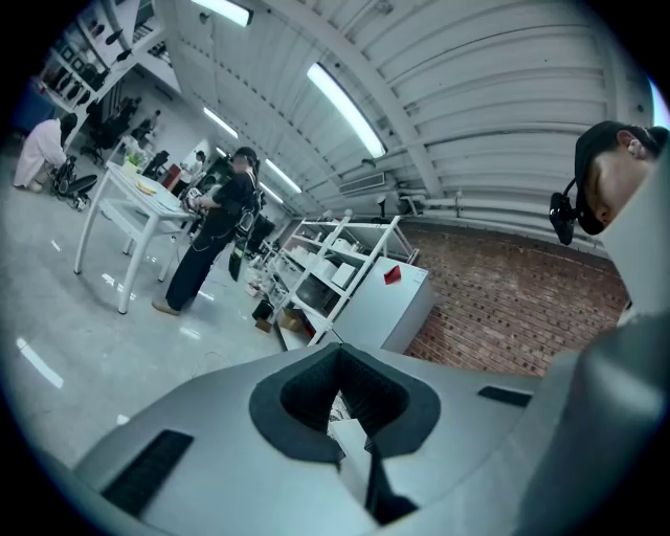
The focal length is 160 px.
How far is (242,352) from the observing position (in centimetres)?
127.1

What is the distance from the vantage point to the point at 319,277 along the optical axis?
2022mm

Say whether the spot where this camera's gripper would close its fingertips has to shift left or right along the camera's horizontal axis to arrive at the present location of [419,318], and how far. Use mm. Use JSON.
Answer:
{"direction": "right", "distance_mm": 731}

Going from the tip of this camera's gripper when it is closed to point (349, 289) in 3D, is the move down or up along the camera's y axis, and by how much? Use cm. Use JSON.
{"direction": "down", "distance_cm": 16.5}

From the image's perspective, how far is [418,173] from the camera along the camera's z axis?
1918 millimetres

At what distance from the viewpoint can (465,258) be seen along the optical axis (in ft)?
5.007

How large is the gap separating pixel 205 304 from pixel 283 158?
3.880m

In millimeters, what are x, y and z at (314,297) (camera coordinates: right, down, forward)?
(-327, 434, 2167)

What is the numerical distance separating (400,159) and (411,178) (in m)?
0.341

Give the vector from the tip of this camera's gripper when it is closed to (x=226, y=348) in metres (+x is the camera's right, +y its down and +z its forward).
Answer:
(-1.014, 0.683, 1.058)

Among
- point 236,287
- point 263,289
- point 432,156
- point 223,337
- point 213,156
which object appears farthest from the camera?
point 213,156

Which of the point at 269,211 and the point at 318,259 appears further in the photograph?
the point at 269,211

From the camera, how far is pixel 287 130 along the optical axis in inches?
92.99

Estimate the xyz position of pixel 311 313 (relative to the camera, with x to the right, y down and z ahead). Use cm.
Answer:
(-29.9, 52.6, 172.3)

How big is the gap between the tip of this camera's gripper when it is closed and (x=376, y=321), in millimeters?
1178

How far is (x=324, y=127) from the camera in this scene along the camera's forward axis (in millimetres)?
2068

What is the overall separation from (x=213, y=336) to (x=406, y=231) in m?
2.789

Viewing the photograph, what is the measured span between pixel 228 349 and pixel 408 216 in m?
2.794

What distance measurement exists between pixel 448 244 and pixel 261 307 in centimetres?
263.2

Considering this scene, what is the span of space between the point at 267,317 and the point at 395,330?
1.779 meters

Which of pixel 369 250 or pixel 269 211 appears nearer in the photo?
pixel 369 250

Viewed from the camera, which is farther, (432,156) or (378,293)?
(432,156)

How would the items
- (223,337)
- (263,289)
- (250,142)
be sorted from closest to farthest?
(223,337) < (263,289) < (250,142)

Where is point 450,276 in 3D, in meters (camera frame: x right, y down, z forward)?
(1.250, 0.114, 1.548)

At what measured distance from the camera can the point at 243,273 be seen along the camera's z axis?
331.7cm

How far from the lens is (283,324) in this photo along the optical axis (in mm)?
1939

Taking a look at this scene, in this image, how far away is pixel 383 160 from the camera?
209.3 cm
